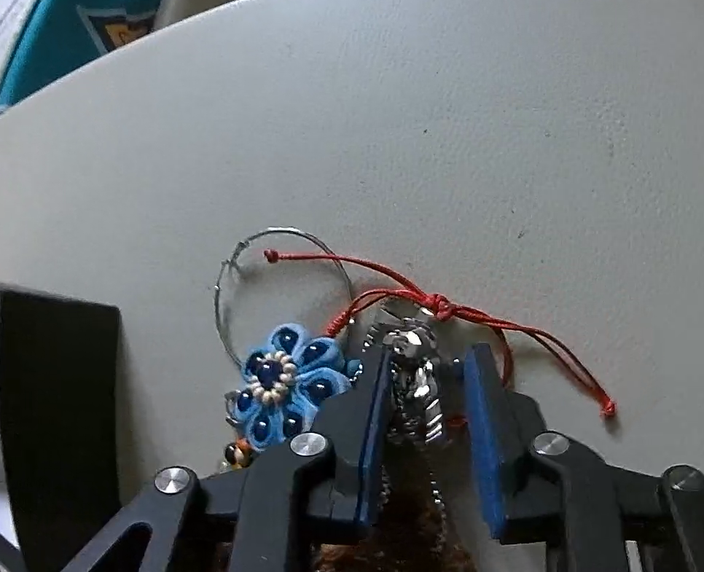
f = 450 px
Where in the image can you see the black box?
(55,402)

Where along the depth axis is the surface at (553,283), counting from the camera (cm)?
Roughly 12.0 centimeters

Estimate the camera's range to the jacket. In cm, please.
No jacket in this image

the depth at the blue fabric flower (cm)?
Roughly 12.3 centimeters

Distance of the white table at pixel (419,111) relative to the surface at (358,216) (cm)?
Roughly 4.0 centimeters

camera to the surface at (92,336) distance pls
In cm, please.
Roughly 15.8 centimeters

